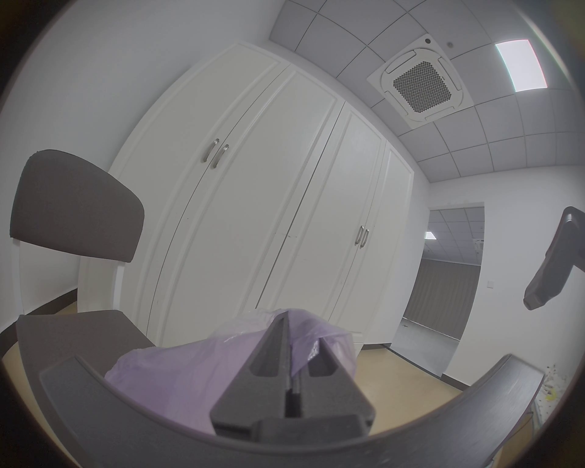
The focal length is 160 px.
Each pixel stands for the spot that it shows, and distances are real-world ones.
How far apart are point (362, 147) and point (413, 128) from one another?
5.373 feet

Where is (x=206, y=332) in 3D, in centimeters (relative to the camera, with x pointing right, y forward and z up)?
(-35.0, 53.2, -40.3)

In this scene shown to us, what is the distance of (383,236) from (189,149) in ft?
3.558

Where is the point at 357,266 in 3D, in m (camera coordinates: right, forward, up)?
(0.353, 0.806, -0.172)

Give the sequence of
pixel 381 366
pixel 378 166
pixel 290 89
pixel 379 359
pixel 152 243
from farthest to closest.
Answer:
pixel 379 359 → pixel 381 366 → pixel 378 166 → pixel 290 89 → pixel 152 243

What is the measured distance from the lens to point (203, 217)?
1.732 feet

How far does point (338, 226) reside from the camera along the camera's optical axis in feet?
2.453

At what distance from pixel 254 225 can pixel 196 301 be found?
14.79 inches

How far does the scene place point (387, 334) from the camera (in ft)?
5.995

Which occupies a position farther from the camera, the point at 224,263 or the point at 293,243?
the point at 293,243

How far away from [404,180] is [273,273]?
1.106 m

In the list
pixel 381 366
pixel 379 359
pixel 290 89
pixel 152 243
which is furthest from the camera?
pixel 379 359

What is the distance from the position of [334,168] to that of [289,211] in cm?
33.0

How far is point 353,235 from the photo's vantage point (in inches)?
30.99

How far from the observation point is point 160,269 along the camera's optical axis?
0.470m

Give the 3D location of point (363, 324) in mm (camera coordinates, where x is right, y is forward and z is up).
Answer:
(456, 861, -575)

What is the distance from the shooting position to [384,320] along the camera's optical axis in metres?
1.766

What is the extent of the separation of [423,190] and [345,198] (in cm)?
237.4

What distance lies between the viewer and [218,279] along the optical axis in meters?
0.554

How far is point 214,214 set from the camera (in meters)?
0.543

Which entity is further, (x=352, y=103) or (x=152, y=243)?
(x=352, y=103)

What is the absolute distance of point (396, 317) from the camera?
188.3cm

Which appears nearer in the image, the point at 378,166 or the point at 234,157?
the point at 234,157
